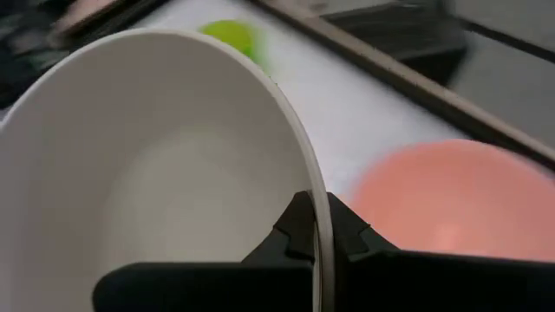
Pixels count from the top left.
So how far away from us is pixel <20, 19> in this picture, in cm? The camera is 32.4 cm from pixel <20, 19>.
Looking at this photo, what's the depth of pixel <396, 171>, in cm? About 27.6 cm from the camera.
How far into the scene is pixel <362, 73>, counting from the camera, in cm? Somewhere near 41.6 cm.
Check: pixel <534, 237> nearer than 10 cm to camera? nope
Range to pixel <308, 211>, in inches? That's 3.4 in.
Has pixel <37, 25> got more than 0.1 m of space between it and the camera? yep
